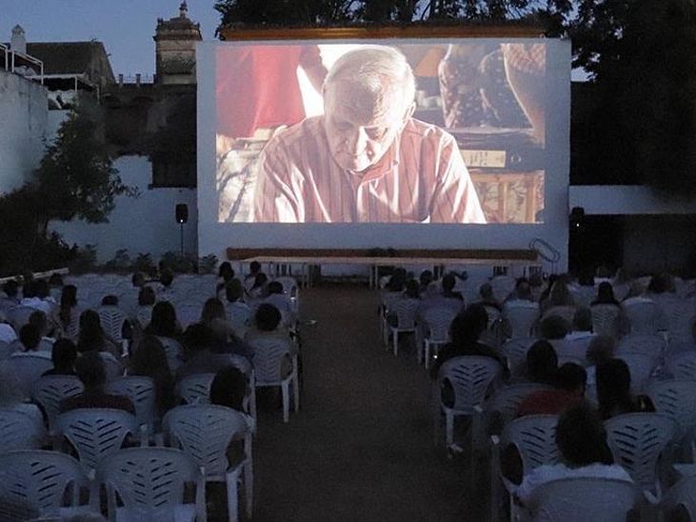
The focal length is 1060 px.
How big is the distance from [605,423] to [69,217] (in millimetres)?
16874

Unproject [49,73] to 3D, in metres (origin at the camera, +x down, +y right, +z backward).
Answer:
(-6.10, -9.72, -34.60)

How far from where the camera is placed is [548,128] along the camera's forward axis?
1858cm

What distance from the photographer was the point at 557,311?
25.6 feet

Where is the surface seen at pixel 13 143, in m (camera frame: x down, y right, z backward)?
(-2.26, -6.43, -20.44)

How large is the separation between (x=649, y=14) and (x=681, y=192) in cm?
326

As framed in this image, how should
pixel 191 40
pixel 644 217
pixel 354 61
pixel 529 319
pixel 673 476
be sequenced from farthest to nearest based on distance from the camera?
pixel 191 40
pixel 644 217
pixel 354 61
pixel 529 319
pixel 673 476

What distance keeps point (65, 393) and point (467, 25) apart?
1445 centimetres

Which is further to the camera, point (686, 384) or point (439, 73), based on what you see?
point (439, 73)

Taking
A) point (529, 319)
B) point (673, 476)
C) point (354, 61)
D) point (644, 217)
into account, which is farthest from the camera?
point (644, 217)

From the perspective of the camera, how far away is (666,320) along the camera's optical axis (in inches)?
342

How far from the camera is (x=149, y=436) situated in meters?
4.81

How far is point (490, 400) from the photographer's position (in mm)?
4927

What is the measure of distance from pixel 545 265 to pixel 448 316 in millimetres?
10189

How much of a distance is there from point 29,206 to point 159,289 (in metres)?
9.07

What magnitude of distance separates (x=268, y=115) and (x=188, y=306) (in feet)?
31.8

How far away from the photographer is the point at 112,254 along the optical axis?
22.1 m

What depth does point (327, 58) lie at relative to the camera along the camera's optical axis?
59.1 ft

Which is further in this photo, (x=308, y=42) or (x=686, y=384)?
(x=308, y=42)

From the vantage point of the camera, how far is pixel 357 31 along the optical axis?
18.5 meters

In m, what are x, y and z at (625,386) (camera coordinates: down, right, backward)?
(0.50, 1.10, -4.19)

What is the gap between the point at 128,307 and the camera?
30.9 feet

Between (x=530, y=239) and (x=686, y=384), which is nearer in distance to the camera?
(x=686, y=384)
